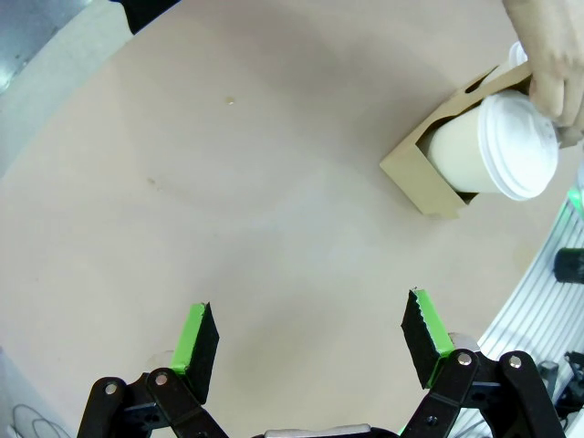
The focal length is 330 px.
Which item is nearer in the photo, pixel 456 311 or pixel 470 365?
pixel 470 365

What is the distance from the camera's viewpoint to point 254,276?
354 millimetres

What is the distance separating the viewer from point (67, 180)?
334 mm

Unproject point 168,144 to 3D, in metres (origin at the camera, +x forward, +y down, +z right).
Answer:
(0.351, -0.090, -0.140)

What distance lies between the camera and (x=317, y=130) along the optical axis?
371mm

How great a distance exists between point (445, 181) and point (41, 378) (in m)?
0.54

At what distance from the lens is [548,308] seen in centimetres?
56.2

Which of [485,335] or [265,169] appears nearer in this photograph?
[265,169]

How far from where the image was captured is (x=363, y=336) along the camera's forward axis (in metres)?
0.36

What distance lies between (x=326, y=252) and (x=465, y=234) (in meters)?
0.19

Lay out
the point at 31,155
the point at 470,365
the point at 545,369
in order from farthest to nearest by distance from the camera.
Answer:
the point at 545,369
the point at 31,155
the point at 470,365

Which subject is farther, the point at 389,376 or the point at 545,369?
the point at 545,369

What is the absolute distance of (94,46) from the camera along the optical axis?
1189mm

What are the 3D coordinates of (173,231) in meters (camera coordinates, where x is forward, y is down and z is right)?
(0.347, 0.008, -0.129)

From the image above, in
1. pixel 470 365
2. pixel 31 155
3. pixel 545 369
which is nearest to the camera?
pixel 470 365

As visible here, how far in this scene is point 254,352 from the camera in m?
0.35

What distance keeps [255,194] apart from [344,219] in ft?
0.34

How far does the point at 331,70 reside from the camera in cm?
37.7

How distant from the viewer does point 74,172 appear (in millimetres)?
336

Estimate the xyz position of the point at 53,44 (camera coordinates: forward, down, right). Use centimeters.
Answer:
(117.1, -90.6, -120.3)

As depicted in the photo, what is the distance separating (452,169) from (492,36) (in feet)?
1.16

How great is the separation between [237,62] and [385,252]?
0.29 m

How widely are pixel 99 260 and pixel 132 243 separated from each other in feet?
0.16
